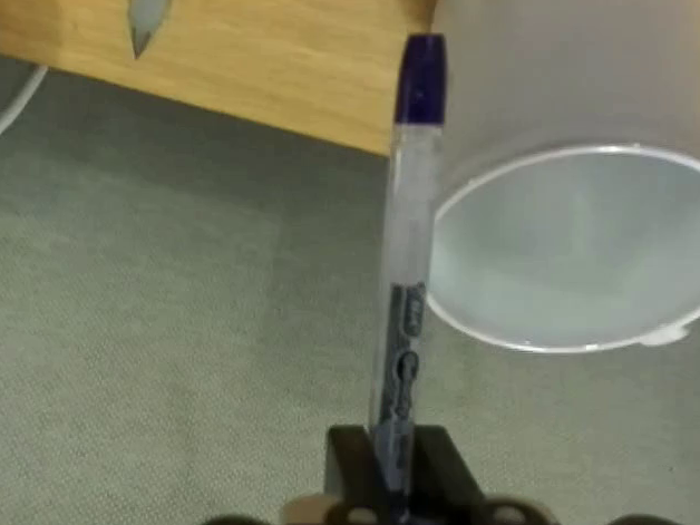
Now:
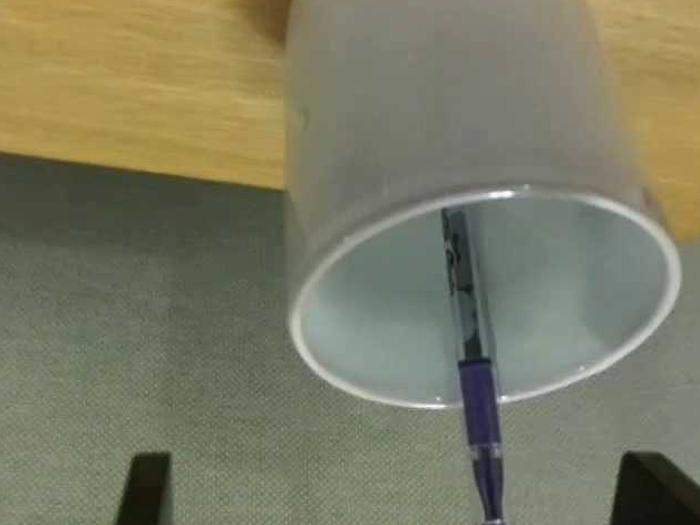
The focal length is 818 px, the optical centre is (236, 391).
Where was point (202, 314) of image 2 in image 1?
[303, 269]
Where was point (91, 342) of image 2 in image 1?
[202, 279]
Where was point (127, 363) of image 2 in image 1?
[231, 302]
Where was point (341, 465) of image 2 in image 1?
hidden
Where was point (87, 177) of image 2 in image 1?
[214, 133]
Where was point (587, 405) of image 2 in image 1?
[649, 401]
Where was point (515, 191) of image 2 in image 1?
[628, 149]
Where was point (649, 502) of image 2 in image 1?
on the gripper
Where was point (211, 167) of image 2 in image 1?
[338, 130]
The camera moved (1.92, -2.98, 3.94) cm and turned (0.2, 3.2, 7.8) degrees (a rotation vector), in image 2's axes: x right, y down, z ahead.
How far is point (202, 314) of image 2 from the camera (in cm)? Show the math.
Match in image 1: (303, 269)
Lens distortion: small
Corrected for the turn = (303, 269) rotated by (-0.2, -3.2, -7.8) degrees = (240, 267)
Parallax in y = 267 − 314 = -47 px
Pixels from centre = 267 − 391 = -124 px
Depth = (focal length × move down − pixels from centre × move ahead) / parallax = (818 × (-2.98) − (-124) × 3.94) / (-47) = (-2437.64 − (-488.56)) / (-47) = -1949.08 / (-47) = 41.5 cm
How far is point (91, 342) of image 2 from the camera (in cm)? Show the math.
Match in image 1: (202, 279)
Lens distortion: small
Corrected for the turn = (202, 279) rotated by (-0.2, -3.2, -7.8) degrees = (141, 290)
Parallax in y = 290 − 342 = -52 px
Pixels from centre = 290 − 391 = -101 px
Depth = (focal length × move down − pixels from centre × move ahead) / parallax = (818 × (-2.98) − (-101) × 3.94) / (-52) = (-2437.64 − (-397.94)) / (-52) = -2039.7 / (-52) = 39.2 cm
